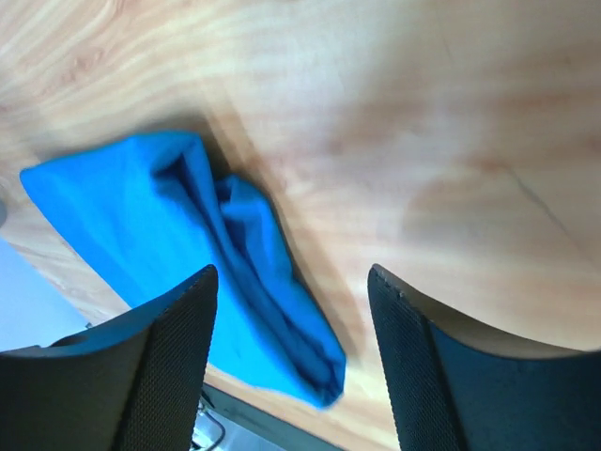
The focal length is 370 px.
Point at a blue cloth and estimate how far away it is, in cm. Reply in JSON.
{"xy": [136, 204], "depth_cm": 19.2}
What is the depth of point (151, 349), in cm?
8.0
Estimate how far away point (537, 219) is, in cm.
11.8
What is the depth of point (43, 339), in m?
0.771
